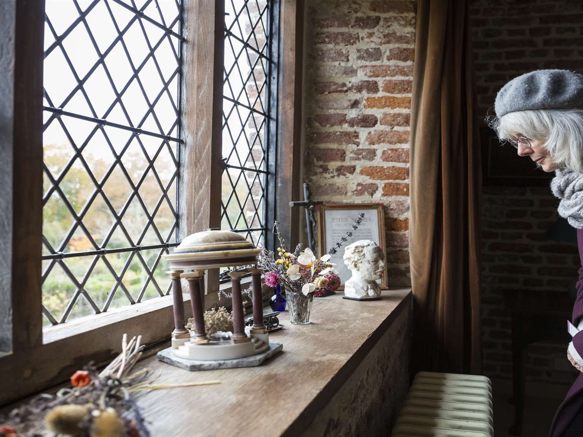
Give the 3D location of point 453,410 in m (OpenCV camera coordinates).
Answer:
(0.65, 0.77, 2.06)

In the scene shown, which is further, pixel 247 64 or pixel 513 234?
pixel 513 234

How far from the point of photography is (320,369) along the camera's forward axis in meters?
1.44

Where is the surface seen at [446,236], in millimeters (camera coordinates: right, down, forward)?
(848, 96, 2806)

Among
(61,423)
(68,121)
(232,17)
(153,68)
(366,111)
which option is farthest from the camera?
(366,111)

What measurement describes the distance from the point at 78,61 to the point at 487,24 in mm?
3541

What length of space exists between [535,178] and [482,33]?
123 centimetres

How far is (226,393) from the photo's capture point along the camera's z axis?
1242 millimetres

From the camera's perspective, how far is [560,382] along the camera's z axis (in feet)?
13.1

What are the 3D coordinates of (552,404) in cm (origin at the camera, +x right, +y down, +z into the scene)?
(197, 141, 385)

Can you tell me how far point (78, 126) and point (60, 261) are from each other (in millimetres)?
387

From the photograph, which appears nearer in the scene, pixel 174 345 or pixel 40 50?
pixel 40 50

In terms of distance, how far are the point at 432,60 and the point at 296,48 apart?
2.44 feet

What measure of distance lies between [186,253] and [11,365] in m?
0.47

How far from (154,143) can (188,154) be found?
0.60 feet

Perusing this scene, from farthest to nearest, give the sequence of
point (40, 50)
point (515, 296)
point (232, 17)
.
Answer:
1. point (515, 296)
2. point (232, 17)
3. point (40, 50)

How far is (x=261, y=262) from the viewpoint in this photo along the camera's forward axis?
6.79 ft

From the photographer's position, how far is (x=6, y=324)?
1134 millimetres

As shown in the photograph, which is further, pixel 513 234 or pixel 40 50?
pixel 513 234

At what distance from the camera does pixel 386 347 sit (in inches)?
88.9

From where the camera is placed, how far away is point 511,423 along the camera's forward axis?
358 centimetres

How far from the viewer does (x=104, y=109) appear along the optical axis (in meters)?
1.62

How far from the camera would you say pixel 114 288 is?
167cm
